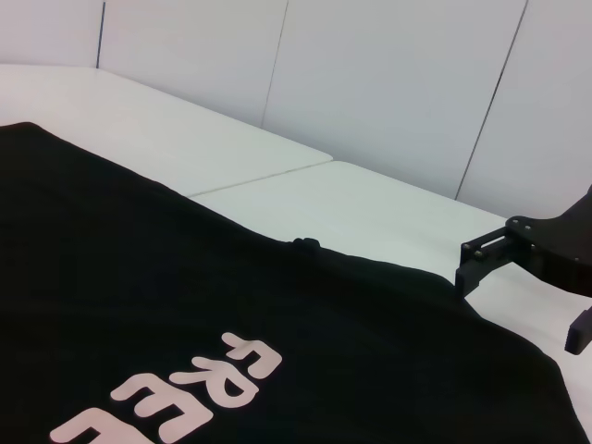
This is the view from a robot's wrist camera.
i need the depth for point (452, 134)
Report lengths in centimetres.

88.1

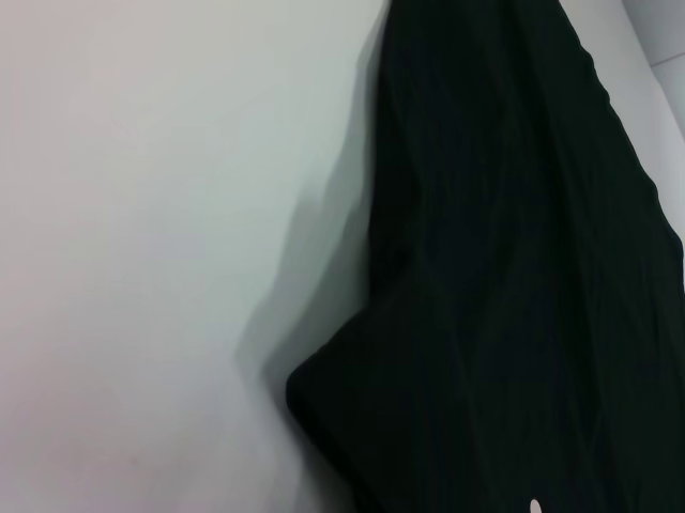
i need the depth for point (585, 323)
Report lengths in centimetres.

39.9

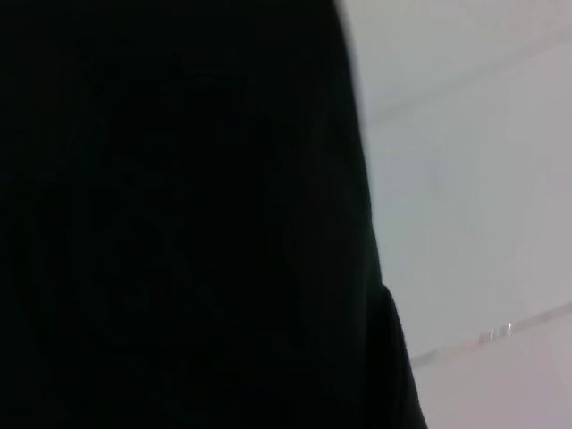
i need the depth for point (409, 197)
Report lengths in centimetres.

80.7

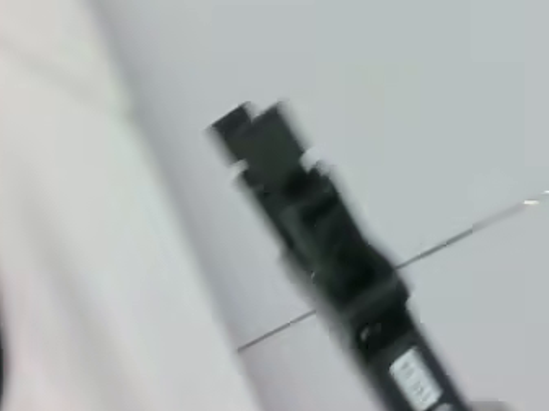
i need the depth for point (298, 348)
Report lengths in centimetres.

76.7

